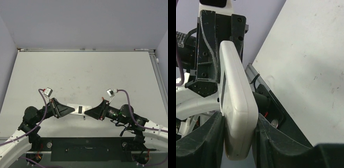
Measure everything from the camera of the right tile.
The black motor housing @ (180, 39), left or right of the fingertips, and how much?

Roughly 10.7 centimeters left for the black motor housing @ (180, 39).

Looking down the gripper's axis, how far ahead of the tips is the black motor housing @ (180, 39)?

About 19.2 centimeters, forward only.

